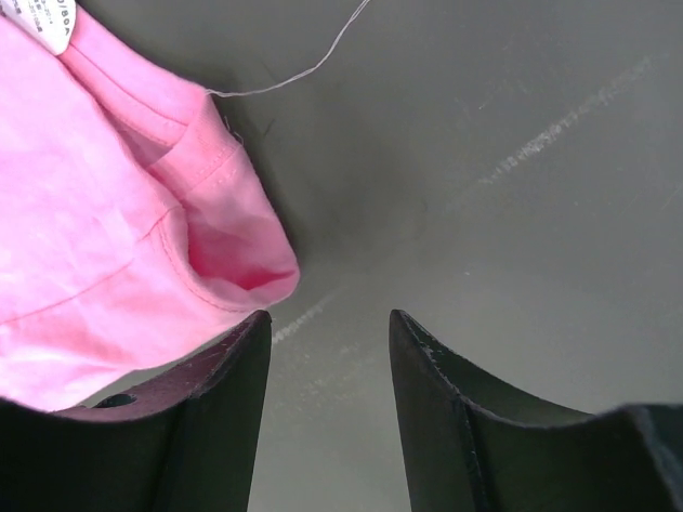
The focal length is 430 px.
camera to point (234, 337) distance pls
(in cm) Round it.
11 cm, roughly.
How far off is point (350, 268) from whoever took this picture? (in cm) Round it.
About 17 cm from the camera.
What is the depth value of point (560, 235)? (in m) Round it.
I'd estimate 0.15 m.
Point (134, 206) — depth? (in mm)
Somewhere near 153 mm.
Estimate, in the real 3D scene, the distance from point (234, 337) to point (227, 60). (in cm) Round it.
About 10 cm.
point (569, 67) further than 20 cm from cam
no
